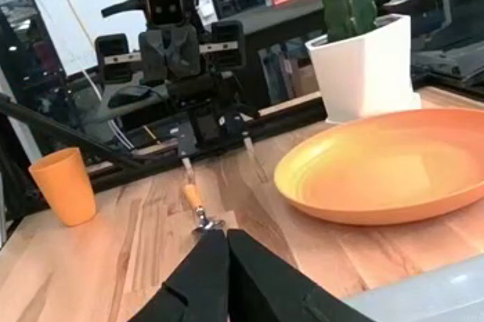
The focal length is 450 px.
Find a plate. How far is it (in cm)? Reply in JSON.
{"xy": [397, 167], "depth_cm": 51.2}
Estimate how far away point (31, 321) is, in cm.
47.5
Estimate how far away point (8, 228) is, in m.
0.78
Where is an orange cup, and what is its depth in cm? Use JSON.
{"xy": [60, 176], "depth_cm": 64.9}
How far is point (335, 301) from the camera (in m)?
0.07
